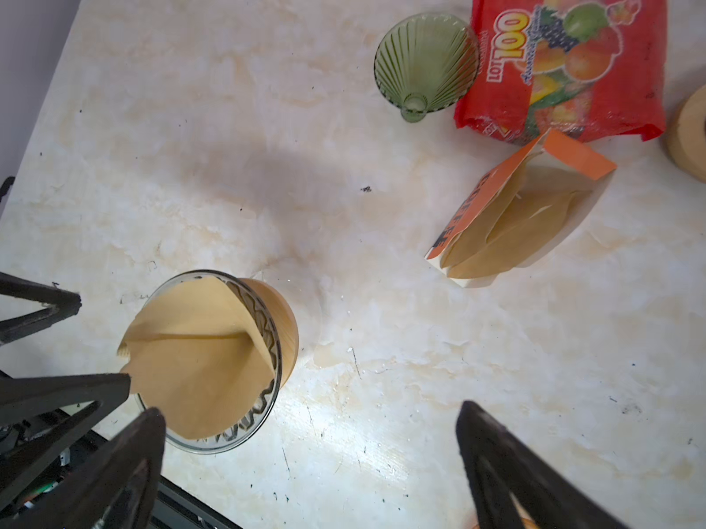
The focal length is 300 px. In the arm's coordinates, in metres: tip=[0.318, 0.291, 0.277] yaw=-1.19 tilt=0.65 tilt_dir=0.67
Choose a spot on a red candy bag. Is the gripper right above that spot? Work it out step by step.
Red candy bag: at (562, 68)
Spot straight below the gripper: (355, 331)
Error right in the picture ~ 0.205 m
Error up in the picture ~ 0.238 m
Picture right, in the arm's axes = (cos(yaw), sin(yaw)) = (cos(-1.19), sin(-1.19)) = (0.372, -0.928)
Picture up, in the arm's axes = (-sin(yaw), cos(yaw)) = (0.928, 0.372)
Move = error right * picture right + error up * picture up = 0.205 * (0.372, -0.928) + 0.238 * (0.928, 0.372) = (0.297, -0.102) m
Goal = tip + move = (0.318, 0.291) + (0.297, -0.102) = (0.615, 0.189) m
Distance to move = sqrt(0.297**2 + (-0.102)**2) = 0.314 m
Lined up (within 0.02 m)? 0.314 >= 0.02, so no
